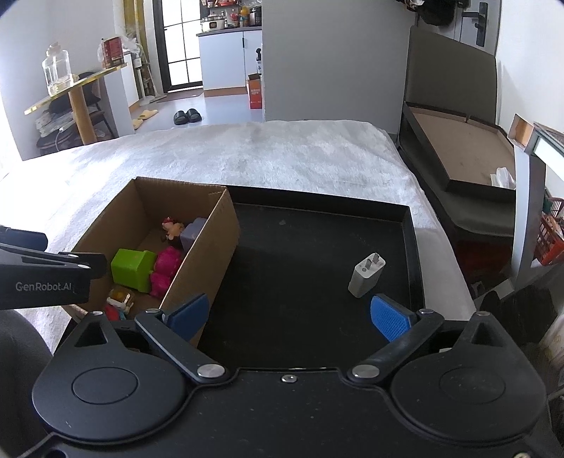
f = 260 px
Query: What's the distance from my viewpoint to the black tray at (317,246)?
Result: From the viewpoint of this photo, the black tray at (317,246) is 13.8 inches away.
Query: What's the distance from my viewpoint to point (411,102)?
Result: From the viewpoint of this photo, point (411,102) is 25.6 inches away.
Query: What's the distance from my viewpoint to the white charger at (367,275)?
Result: From the viewpoint of this photo, the white charger at (367,275) is 10.5 inches away.
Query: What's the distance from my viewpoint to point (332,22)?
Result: From the viewpoint of this photo, point (332,22) is 43.4 inches away.
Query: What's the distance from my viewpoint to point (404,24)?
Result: From the viewpoint of this photo, point (404,24) is 41.4 inches away.
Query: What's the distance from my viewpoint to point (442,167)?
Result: From the viewpoint of this photo, point (442,167) is 18.6 inches away.
